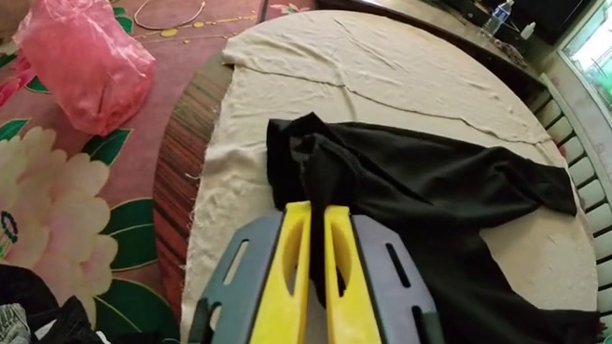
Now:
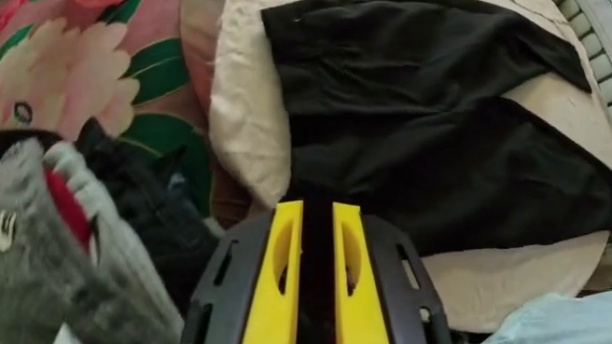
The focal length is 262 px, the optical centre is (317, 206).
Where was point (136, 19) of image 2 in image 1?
[118, 163]
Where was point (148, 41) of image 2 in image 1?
[128, 196]
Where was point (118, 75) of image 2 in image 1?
[98, 228]
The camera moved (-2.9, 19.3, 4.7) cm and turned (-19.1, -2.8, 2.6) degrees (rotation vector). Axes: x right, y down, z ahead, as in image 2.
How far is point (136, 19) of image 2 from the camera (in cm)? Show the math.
Same point in image 1: (118, 163)
Lens distortion: too large to triangulate
Estimated depth ≈ 43.4 cm
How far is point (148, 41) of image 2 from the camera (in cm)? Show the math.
Same point in image 1: (128, 196)
Lens distortion: too large to triangulate
Estimated depth ≈ 43.4 cm
